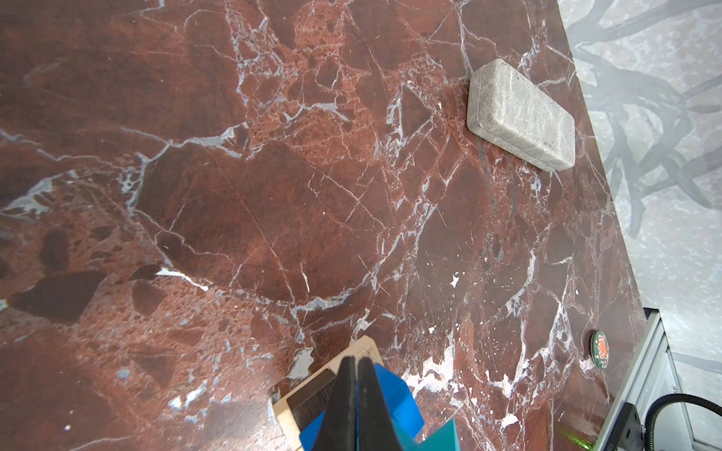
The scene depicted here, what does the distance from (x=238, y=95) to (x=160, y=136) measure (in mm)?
53

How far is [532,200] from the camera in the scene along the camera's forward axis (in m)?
0.33

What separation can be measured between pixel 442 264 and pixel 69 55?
282 millimetres

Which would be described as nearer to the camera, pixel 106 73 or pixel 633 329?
pixel 106 73

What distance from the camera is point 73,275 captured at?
129 mm

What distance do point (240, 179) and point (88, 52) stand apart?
0.10 metres

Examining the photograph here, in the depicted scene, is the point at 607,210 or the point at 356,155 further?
the point at 607,210

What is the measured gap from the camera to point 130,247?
0.461ft

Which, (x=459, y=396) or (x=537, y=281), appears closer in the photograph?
(x=459, y=396)

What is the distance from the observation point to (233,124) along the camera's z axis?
6.71 inches

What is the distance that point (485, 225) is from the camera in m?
0.28

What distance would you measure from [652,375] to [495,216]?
0.48 metres

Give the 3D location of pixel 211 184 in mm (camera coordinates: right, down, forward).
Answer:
(-93, -24, 161)

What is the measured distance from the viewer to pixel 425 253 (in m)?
0.24

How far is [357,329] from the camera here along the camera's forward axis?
0.656ft

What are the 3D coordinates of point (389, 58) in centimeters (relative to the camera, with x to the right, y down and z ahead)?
(2.7, -14.4, 23.8)

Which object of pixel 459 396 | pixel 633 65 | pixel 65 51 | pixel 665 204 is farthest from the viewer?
pixel 665 204

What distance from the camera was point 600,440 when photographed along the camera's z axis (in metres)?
0.35

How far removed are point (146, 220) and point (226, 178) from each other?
0.05 m

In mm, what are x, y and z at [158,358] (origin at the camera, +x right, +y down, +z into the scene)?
(-112, 68, 142)

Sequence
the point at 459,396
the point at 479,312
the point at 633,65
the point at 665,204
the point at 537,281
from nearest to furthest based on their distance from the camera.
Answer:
the point at 459,396
the point at 479,312
the point at 537,281
the point at 633,65
the point at 665,204

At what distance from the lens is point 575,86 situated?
0.42 meters

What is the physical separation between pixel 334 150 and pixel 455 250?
0.488 ft
